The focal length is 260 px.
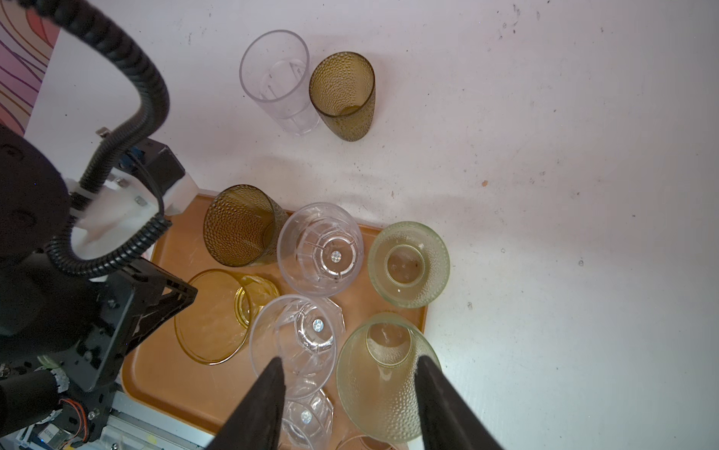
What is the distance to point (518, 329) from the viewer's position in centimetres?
28.9

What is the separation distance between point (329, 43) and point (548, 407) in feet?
1.647

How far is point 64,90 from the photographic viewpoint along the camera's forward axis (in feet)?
1.448

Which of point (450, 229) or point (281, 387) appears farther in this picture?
point (450, 229)

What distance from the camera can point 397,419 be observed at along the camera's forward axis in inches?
8.01

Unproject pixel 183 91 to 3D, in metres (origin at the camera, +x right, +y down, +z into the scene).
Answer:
(-0.288, -0.204, 0.403)

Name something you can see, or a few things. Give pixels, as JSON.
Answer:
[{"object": "pale green glass", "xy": [386, 377]}, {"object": "dark olive glass", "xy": [239, 226]}, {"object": "tall clear glass", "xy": [275, 79]}]

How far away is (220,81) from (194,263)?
269 mm

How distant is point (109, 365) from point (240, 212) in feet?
0.535

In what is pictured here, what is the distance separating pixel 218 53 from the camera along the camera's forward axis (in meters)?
0.405

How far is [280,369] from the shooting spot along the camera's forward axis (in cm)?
8.9

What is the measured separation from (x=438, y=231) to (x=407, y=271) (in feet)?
0.195

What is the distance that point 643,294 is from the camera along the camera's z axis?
0.916 ft

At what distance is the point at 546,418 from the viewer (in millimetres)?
273

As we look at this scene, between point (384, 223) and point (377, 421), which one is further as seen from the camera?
point (384, 223)

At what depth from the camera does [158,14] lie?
43.6 centimetres

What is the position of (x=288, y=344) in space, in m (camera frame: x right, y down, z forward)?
(-0.080, 0.125, 0.282)

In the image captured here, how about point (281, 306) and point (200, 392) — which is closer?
point (281, 306)
